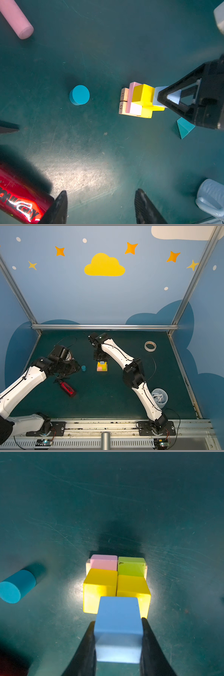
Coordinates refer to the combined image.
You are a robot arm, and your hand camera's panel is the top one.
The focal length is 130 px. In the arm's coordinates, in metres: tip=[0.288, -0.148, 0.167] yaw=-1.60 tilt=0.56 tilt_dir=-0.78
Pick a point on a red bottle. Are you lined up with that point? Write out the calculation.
Red bottle: at (5, 186)
Going straight down, the gripper lands at: (66, 148)
Offset right in the picture ~ -0.086 m
Offset up in the picture ~ -0.032 m
Picture right, in the arm's axes = (cos(yaw), sin(yaw)) = (cos(-1.60), sin(-1.60)) = (-0.029, -1.000)
Picture up, in the arm's axes = (-sin(yaw), cos(yaw)) = (1.000, -0.029)
Move = offset right * picture right + offset up * picture up = -0.086 * (-0.029, -1.000) + (-0.032) * (1.000, -0.029) = (-0.030, 0.087) m
Goal = tip + move = (0.288, -0.148) + (-0.030, 0.087) = (0.258, -0.061) m
Distance to move = sqrt((-0.030)**2 + 0.087**2) = 0.092 m
Lined up (within 0.02 m)? 0.092 >= 0.02, so no
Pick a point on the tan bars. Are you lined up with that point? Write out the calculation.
Tan bars: at (124, 95)
Going straight down, the gripper lands at: (66, 148)
Offset right in the picture ~ 0.117 m
Offset up in the picture ~ 0.097 m
Picture right, in the arm's axes = (cos(yaw), sin(yaw)) = (cos(-1.60), sin(-1.60)) = (-0.029, -1.000)
Picture up, in the arm's axes = (-sin(yaw), cos(yaw)) = (1.000, -0.029)
Move = offset right * picture right + offset up * picture up = 0.117 * (-0.029, -1.000) + 0.097 * (1.000, -0.029) = (0.094, -0.120) m
Goal = tip + move = (0.288, -0.148) + (0.094, -0.120) = (0.382, -0.268) m
Distance to move = sqrt(0.094**2 + (-0.120)**2) = 0.152 m
Lined up (within 0.02 m)? 0.152 >= 0.02, so no
